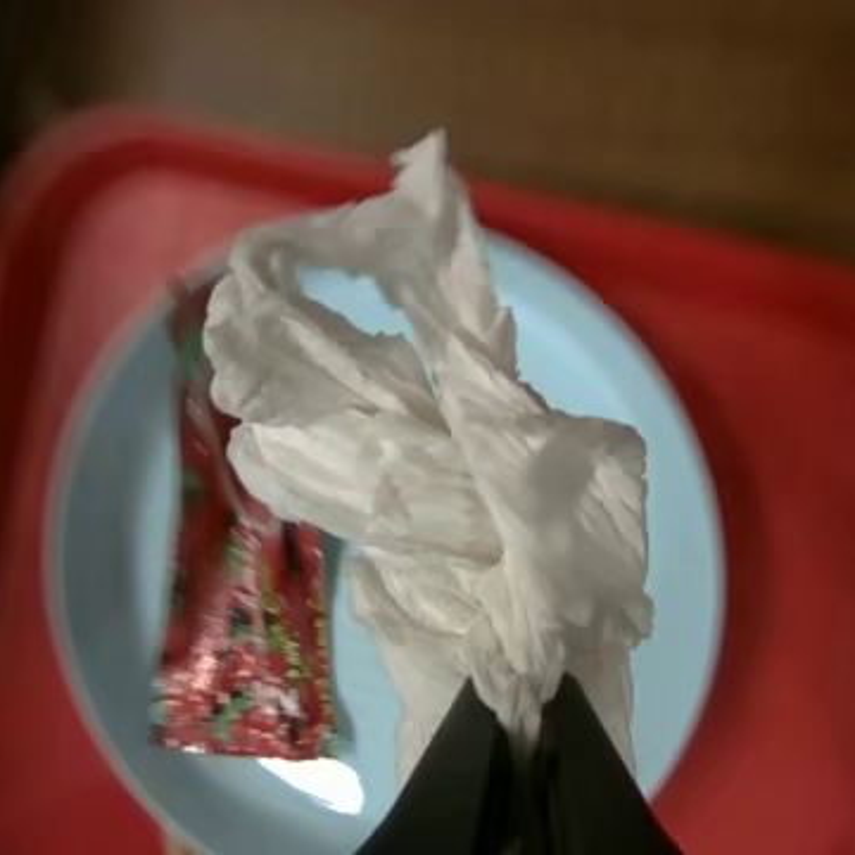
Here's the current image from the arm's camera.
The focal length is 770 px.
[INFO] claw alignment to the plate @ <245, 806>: 3.1 in to the left; 4.8 in down
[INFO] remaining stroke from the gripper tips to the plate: 3.3 in
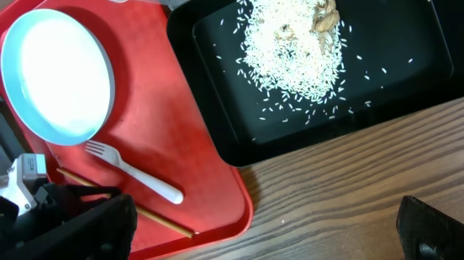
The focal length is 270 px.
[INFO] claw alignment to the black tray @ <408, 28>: 5.5 in to the right; 1.3 in up
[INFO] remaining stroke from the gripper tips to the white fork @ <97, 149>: 10.1 in
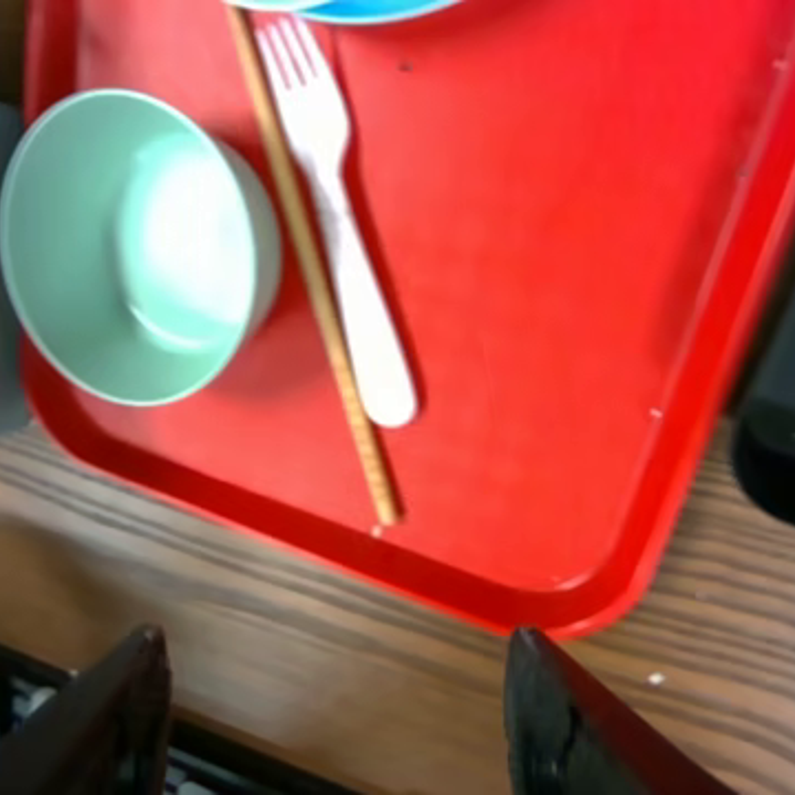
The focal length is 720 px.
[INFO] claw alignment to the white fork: 0.4 in to the left; 2.4 in up
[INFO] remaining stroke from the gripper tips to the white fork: 8.7 in
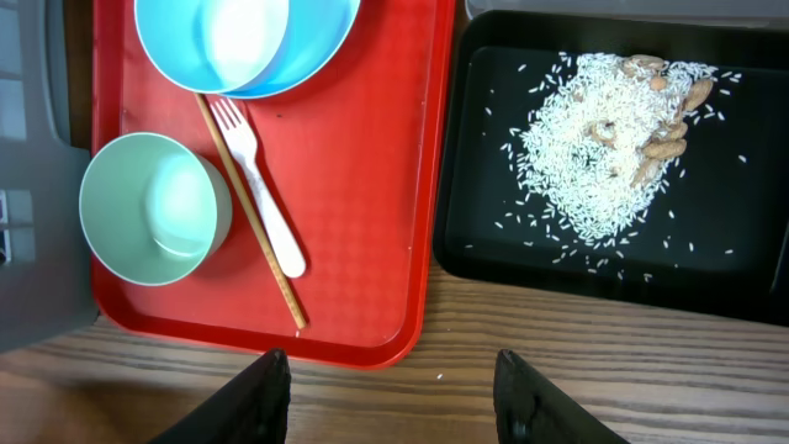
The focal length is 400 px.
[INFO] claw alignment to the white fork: 5.2 in to the left; 0.2 in up
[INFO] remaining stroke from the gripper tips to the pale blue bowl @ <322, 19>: 11.0 in
